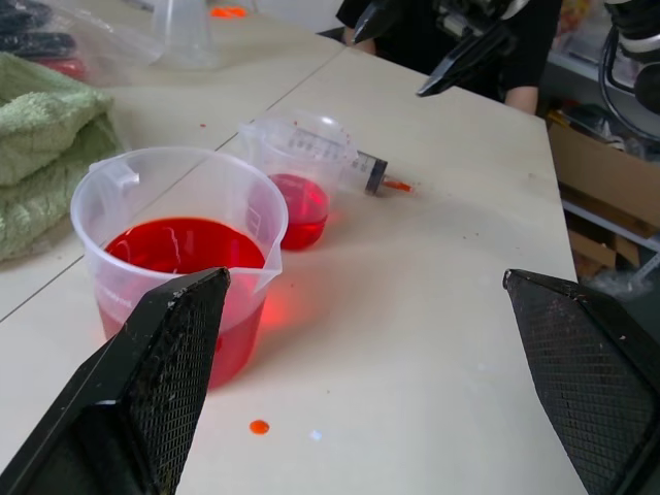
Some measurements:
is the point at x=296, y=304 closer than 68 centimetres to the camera Yes.
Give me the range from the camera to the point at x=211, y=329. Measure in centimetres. 8.9
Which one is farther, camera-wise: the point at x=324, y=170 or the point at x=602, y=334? point at x=324, y=170
